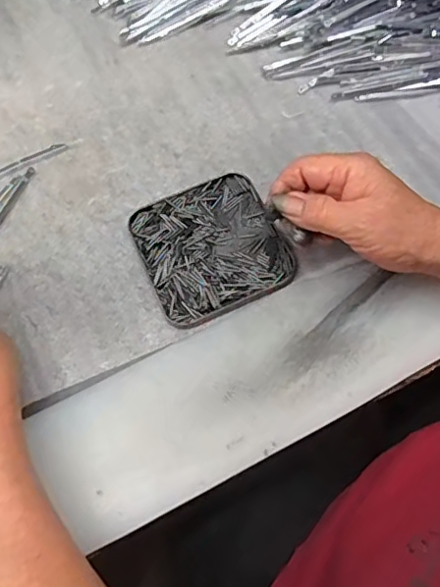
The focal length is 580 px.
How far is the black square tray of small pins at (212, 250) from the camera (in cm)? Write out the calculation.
Edge pixels: (147, 276), (277, 219)
Real size ~ 10.5 cm
Size in pixels = sqrt((277 - 147)**2 + (276 - 219)**2) = 142 px
Distance from the camera = focal length * real size / size in pixels = 580 * 10.5 / 142 = 42.9 cm
